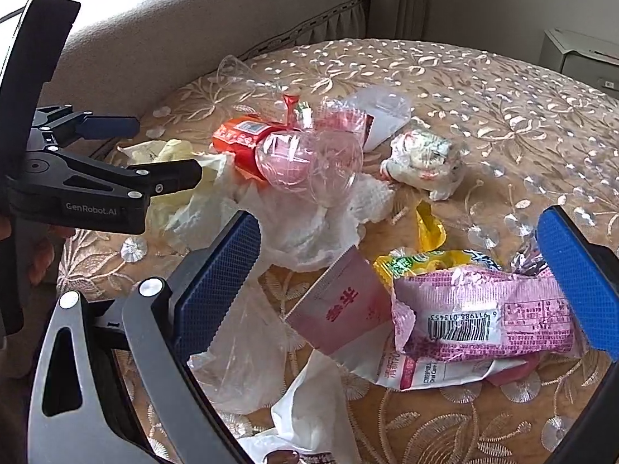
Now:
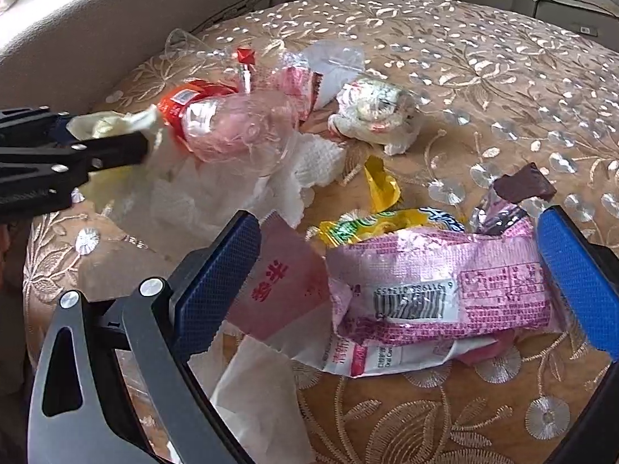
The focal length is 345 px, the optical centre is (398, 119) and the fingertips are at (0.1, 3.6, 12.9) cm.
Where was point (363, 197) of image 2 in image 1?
[411, 236]
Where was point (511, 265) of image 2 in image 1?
[545, 300]
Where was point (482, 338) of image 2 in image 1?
[517, 358]
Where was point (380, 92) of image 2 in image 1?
[433, 145]
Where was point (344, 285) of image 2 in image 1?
[408, 310]
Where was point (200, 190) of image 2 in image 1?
[264, 216]
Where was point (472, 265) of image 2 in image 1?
[514, 298]
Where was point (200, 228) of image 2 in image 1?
[265, 251]
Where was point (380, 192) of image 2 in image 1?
[428, 234]
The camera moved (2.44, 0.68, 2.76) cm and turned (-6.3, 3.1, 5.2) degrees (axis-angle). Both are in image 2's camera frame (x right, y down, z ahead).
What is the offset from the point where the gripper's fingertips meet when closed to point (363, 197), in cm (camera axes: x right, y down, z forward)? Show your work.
Match in image 1: (411, 236)
Lens distortion: small
Corrected for the turn = (411, 236) rotated by (6.3, -3.1, -5.2) degrees = (401, 194)
Shift in x = 401 - 363 = 38 px
Pixels from centre = 401 - 398 = 3 px
Depth = (focal length × move right - pixels from centre × move ahead) / shift = (345 × 2.44 - 3 × 2.76) / 38 = (841.8 - 8.28) / 38 = 833.52 / 38 = 21.9 cm
Right of the camera ≈ -2.3 cm
Down from the camera ≈ 5.1 cm
Offset = (right, down, depth) - fingertips = (-2.3, 5.1, 21.9) - (0.1, 3.6, 12.9) = (-2.4, 1.5, 9.0) cm
If I closed now, would that point be between the fingertips? no
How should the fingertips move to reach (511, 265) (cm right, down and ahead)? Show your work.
Match in image 1: (545, 300)
Lens distortion: too large to triangulate
Depth ≈ 12.1 cm
Right of the camera ≈ 4.4 cm
Down from the camera ≈ 5.7 cm
Offset = (right, down, depth) - fingertips = (4.4, 5.7, 12.1) - (0.1, 3.6, 12.9) = (4.3, 2.1, -0.8) cm
If I closed now, would that point be between the fingertips? maybe
